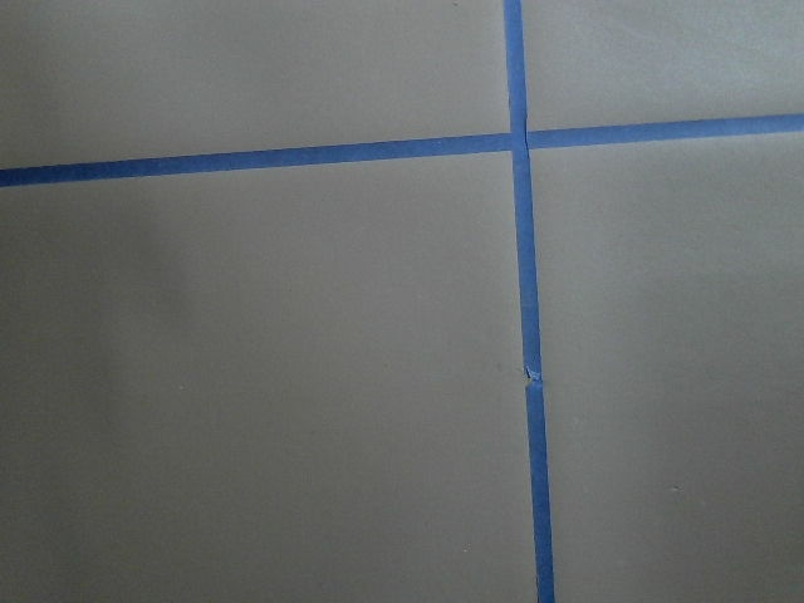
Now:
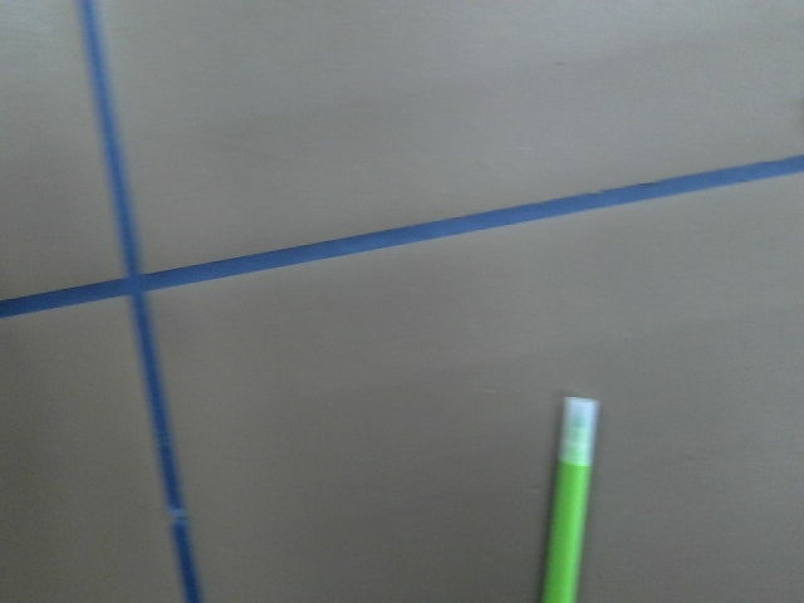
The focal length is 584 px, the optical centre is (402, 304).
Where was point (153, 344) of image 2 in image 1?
[531, 203]
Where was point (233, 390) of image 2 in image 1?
[604, 258]
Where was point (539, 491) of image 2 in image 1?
out of view
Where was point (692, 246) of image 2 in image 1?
out of view
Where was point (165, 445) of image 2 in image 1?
[529, 305]
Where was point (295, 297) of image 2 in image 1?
[680, 171]
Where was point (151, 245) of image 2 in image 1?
[541, 103]
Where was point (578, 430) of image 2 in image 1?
out of view
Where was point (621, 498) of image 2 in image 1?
out of view
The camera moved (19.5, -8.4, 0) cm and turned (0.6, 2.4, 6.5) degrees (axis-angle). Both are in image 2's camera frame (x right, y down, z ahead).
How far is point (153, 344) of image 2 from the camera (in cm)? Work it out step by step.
Same point in image 1: (531, 203)
Lens distortion: small
With the camera's turn undone = (531, 203) rotated by (-0.6, -2.4, -6.5) degrees = (494, 198)
Parallax in x = 494 - 153 = 341 px
Pixels from centre = 494 - 402 = 92 px
Depth = (focal length · move right - pixels from centre · move ahead) / parallax = (584 · 19.5 - 92 · 0) / 341 = (11388 - 0) / 341 = 11388 / 341 = 33.4 cm
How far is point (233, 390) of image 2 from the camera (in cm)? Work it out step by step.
Same point in image 1: (604, 258)
Lens distortion: small
With the camera's turn undone = (604, 258) rotated by (-0.6, -2.4, -6.5) degrees = (571, 244)
Parallax in x = 571 - 233 = 338 px
Pixels from centre = 571 - 402 = 169 px
Depth = (focal length · move right - pixels from centre · move ahead) / parallax = (584 · 19.5 - 169 · 0) / 338 = (11388 - 0) / 338 = 11388 / 338 = 33.7 cm
